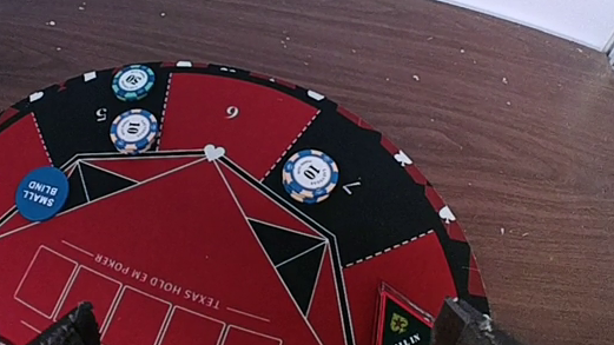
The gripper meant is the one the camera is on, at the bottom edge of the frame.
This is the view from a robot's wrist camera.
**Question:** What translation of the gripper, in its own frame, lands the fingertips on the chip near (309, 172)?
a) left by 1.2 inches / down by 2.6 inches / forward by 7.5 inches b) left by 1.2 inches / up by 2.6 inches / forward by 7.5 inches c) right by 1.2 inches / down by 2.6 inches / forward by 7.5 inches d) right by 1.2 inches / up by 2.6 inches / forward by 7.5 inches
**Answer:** c

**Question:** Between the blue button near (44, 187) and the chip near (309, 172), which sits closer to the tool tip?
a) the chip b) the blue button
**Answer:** a

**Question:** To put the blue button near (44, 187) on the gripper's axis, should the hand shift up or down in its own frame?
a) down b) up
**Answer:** a

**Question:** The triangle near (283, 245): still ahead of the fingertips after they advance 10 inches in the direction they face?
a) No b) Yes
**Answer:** a

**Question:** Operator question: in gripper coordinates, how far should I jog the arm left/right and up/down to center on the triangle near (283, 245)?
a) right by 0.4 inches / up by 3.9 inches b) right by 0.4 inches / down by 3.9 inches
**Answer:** b

